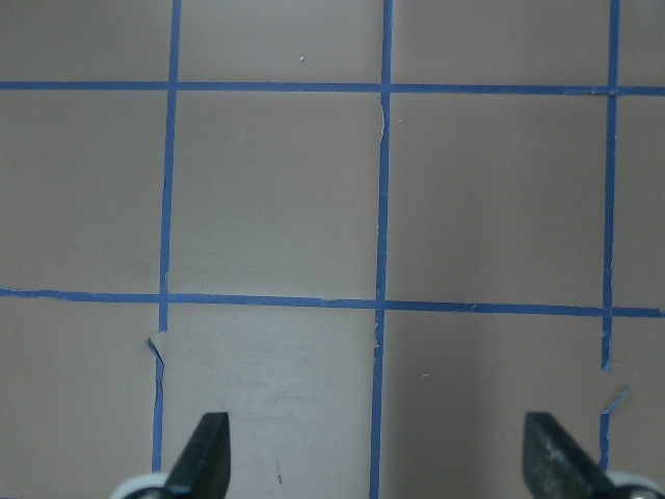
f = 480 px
(1) For this image, is the point at (394,101) less than 700 millimeters away from the camera?
Solution: yes
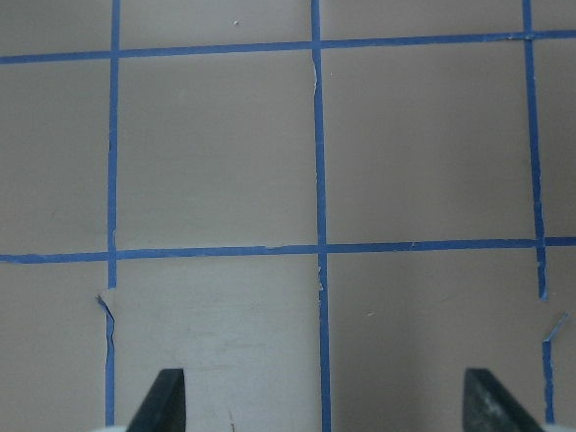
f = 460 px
(2) For this image, is the point at (352,278) less than 800 millimeters away from the camera?
Solution: yes
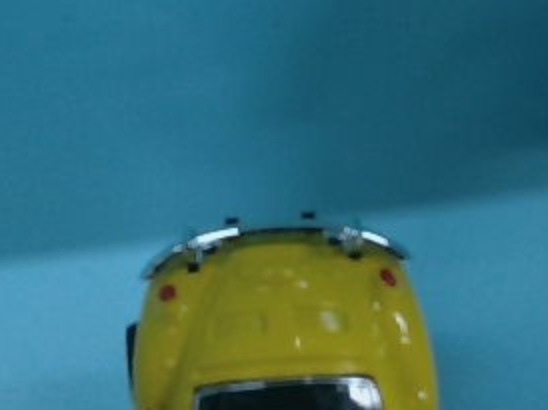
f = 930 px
(3) For this image, is the point at (145,119) less than 300 millimeters away from the camera?
Solution: yes
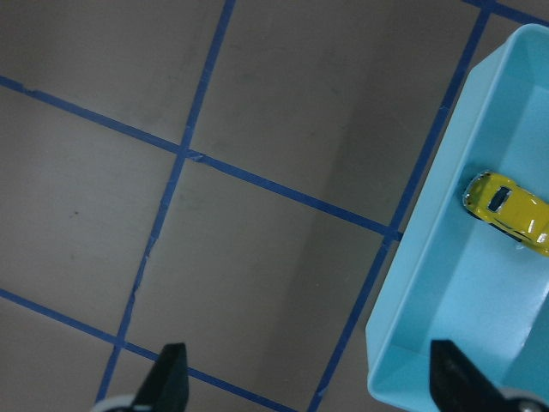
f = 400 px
(4) For this image, is the point at (519,96) less than 200 millimeters away from the camera?
Solution: no
